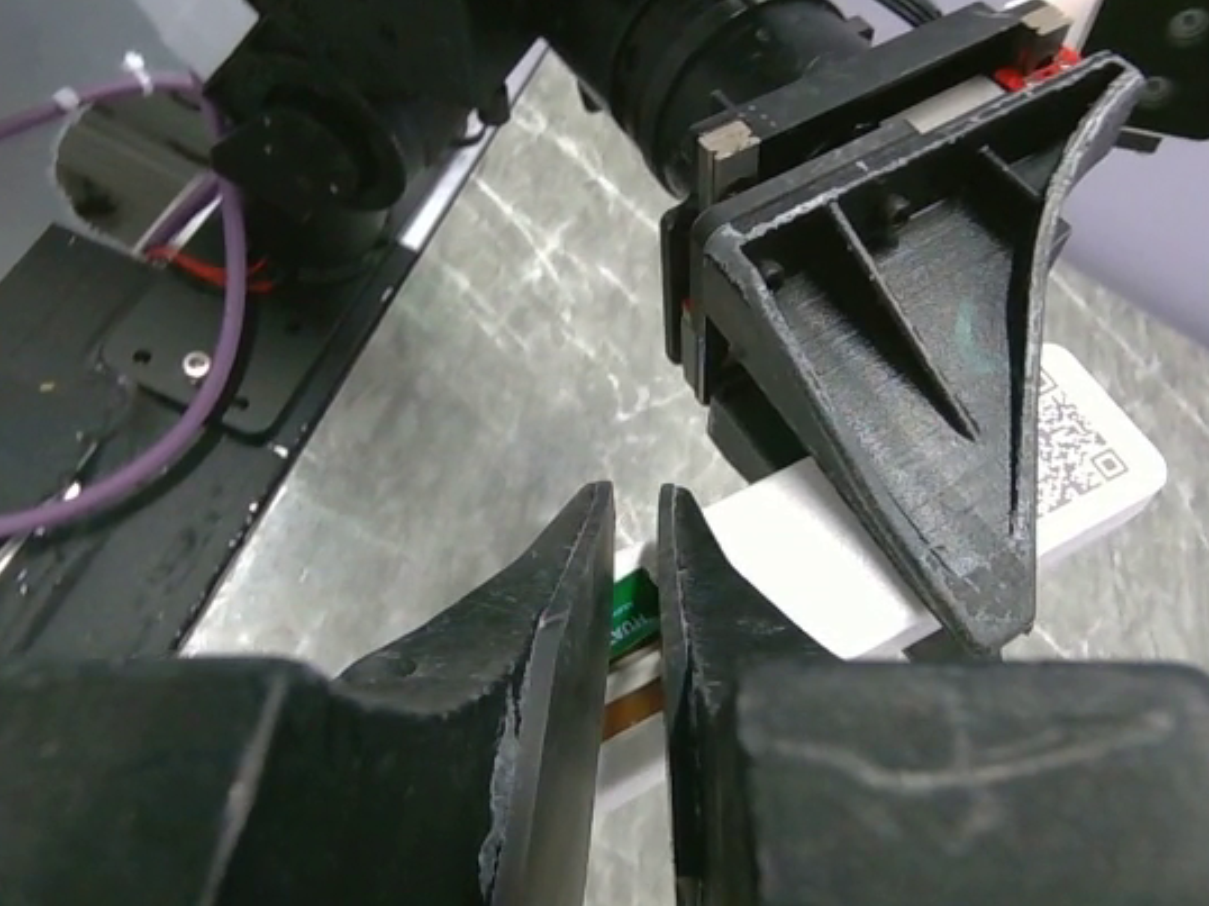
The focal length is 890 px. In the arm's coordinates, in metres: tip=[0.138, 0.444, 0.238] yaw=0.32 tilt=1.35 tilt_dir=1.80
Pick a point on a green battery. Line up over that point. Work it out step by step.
Green battery: pixel (637, 599)
Going straight down, the gripper lands at: (430, 691)
Error right in the image ≈ 0.002 m
Error up in the image ≈ -0.014 m (measured parallel to the ground, though from here the point appears above the landing spot)
Image right, in the arm's axes = (cos(yaw), sin(yaw)) = (cos(0.32), sin(0.32)) = (0.949, 0.315)
Image up, in the arm's axes = (-sin(yaw), cos(yaw)) = (-0.315, 0.949)
Move = error right · image right + error up · image up = 0.002 · (0.949, 0.315) + (-0.014) · (-0.315, 0.949) = (0.006, -0.013) m
Target = tip + move = (0.138, 0.444) + (0.006, -0.013) = (0.144, 0.431) m
Length of the move = √(0.006² + (-0.013)²) = 0.014 m
Lined up before moving (within 0.02 m)? 0.014 < 0.02, so yes
